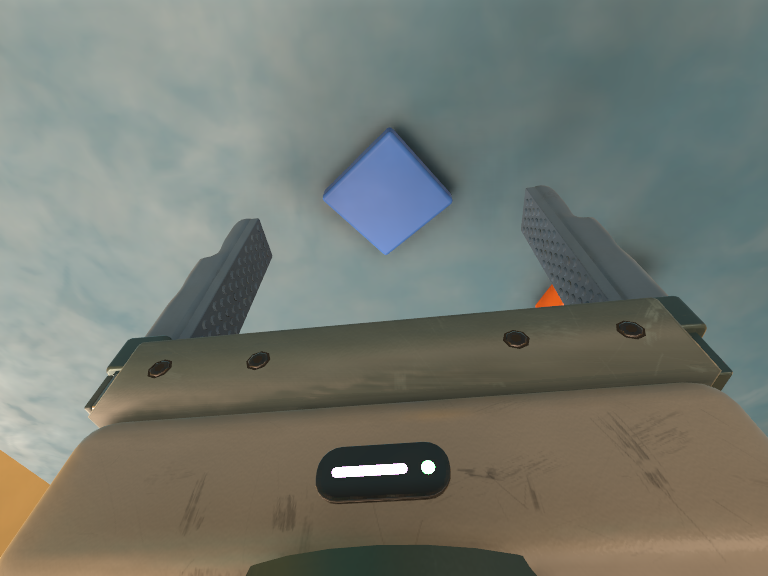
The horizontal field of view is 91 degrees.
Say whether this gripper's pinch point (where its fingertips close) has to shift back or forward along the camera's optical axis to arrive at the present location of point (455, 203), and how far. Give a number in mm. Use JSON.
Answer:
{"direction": "forward", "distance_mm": 31}

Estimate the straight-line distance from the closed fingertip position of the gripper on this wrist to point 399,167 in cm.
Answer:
2.9

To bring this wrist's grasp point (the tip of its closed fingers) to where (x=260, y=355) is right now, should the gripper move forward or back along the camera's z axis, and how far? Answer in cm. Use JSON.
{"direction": "back", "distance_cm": 8.6}

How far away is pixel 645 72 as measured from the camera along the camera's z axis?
15.6 centimetres

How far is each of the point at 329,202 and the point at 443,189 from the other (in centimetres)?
5.5

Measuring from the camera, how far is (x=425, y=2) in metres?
0.142

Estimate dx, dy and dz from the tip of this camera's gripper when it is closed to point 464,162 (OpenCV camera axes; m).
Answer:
(0.035, -0.032, 0.018)

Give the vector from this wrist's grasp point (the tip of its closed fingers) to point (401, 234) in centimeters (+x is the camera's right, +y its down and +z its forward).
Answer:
(0.6, 0.0, 3.1)

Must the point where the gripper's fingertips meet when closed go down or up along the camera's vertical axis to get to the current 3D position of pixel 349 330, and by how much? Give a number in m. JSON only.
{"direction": "down", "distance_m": 0.037}

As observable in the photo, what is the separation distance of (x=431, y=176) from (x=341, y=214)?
0.155 ft

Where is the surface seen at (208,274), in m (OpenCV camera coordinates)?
(-0.059, -0.005, 0.126)

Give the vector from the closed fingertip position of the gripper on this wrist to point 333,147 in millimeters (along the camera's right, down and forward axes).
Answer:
(-27, -38, 14)

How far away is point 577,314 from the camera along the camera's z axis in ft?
0.243

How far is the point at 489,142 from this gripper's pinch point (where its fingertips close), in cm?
6.2

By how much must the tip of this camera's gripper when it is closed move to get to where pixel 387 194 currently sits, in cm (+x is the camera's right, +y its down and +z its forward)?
(-0.1, -1.7, 1.7)

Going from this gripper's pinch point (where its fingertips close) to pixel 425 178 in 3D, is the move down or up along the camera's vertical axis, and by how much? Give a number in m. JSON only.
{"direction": "up", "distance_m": 0.023}

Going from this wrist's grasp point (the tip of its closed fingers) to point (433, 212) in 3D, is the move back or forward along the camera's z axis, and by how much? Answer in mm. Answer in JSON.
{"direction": "forward", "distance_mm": 23}

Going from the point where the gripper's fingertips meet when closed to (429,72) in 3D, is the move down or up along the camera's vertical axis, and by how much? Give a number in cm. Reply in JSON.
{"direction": "up", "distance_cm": 6.2}

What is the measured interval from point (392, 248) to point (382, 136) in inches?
2.23

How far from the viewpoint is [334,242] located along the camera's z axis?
0.678 ft
